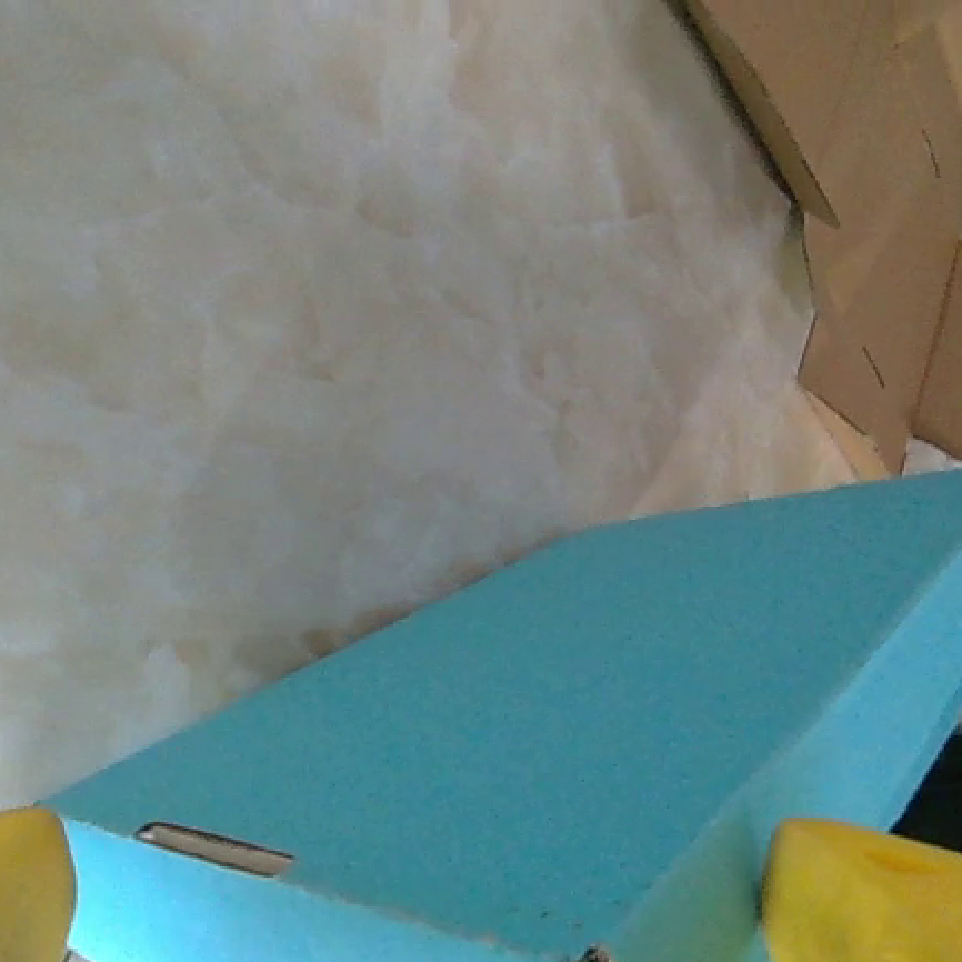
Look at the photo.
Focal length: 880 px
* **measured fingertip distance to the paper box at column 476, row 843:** 1.0 cm
